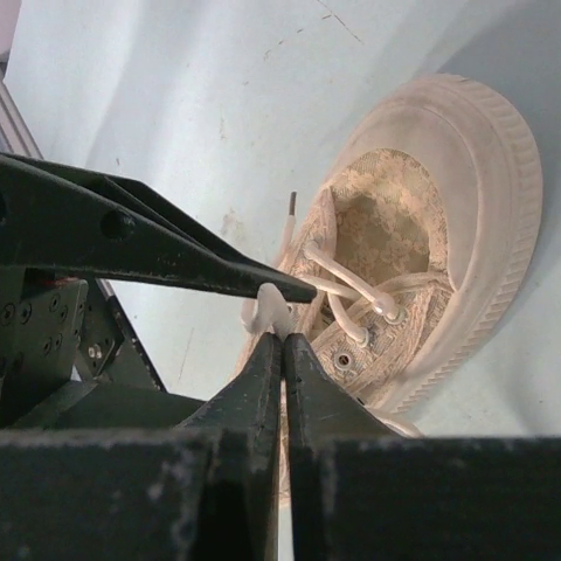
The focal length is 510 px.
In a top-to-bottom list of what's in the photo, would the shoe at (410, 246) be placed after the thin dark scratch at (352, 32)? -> yes
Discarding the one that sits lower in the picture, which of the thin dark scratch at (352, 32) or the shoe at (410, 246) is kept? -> the thin dark scratch
